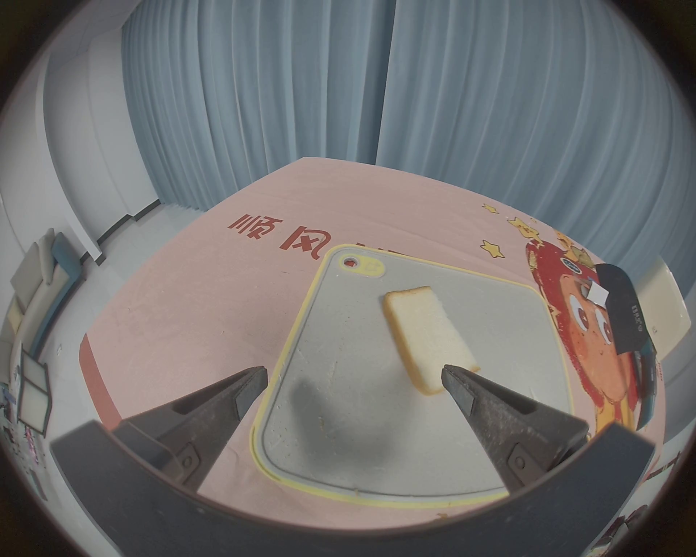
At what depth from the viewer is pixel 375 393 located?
10.8cm

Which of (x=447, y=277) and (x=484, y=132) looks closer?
(x=447, y=277)

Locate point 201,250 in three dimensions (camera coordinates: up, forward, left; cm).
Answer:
(3.4, 19.4, 18.0)

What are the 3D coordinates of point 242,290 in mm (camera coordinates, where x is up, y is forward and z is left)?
(-11, 159, 96)

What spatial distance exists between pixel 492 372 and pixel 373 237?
178mm

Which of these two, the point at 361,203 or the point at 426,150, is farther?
the point at 426,150

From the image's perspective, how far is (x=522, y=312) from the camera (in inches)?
5.98

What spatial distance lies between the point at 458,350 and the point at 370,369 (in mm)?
62

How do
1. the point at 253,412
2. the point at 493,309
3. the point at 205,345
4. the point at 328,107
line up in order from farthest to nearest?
1. the point at 328,107
2. the point at 493,309
3. the point at 205,345
4. the point at 253,412

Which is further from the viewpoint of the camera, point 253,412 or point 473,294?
point 473,294

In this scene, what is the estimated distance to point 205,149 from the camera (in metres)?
1.076

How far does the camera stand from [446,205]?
0.301 meters

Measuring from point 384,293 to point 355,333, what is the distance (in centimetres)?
4.4

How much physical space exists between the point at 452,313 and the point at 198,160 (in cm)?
197.8

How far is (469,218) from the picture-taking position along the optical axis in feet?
0.910

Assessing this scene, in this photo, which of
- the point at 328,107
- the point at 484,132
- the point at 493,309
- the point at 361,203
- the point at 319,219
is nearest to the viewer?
the point at 493,309

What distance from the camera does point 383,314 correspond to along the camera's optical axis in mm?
145

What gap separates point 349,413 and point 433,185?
429mm

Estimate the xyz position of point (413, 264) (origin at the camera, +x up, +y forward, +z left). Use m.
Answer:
(0.015, 0.188, -0.066)

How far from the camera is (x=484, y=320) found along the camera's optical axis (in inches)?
5.73

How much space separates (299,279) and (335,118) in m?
0.947

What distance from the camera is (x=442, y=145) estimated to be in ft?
2.245

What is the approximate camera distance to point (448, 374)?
0.279 feet
